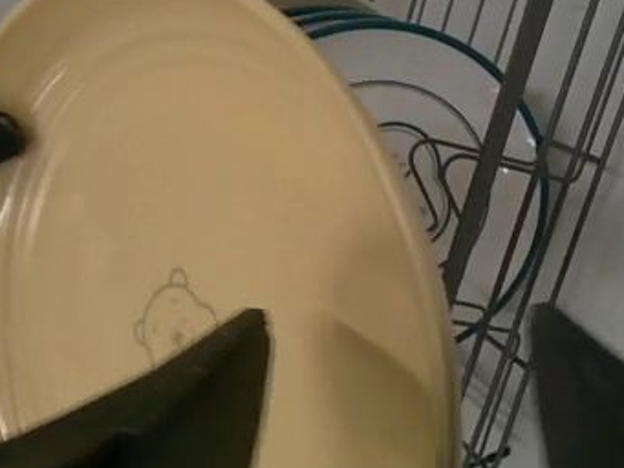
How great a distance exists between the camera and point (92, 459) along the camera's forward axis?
3.08 inches

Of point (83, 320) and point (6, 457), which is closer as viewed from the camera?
point (6, 457)

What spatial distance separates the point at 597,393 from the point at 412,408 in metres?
0.05

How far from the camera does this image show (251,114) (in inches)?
6.44

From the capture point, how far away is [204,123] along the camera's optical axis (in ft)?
0.58

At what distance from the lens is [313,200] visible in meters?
0.15

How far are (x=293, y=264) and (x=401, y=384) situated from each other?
3.8 centimetres

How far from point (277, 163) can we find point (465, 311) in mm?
288

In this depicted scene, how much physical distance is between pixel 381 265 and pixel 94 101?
111 mm

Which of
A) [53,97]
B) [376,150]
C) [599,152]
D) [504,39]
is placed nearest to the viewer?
[376,150]

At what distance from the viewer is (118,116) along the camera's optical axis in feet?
0.67

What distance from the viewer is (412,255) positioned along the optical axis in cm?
12.4

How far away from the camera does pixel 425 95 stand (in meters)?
0.36

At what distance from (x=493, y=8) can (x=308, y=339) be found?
33.4 centimetres

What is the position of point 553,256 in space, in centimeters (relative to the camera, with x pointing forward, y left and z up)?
(36.8, -12.7, -1.2)

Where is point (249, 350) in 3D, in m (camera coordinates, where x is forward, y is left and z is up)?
(0.132, 0.011, -0.021)

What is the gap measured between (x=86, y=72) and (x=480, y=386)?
290 millimetres

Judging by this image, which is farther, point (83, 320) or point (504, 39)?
point (504, 39)

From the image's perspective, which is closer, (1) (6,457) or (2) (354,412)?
(1) (6,457)

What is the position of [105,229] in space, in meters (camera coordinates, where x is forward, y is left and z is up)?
(0.212, 0.057, 0.001)

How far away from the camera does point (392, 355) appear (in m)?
0.14

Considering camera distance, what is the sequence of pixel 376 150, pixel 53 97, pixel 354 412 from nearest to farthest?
1. pixel 376 150
2. pixel 354 412
3. pixel 53 97

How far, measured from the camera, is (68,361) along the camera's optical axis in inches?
8.92
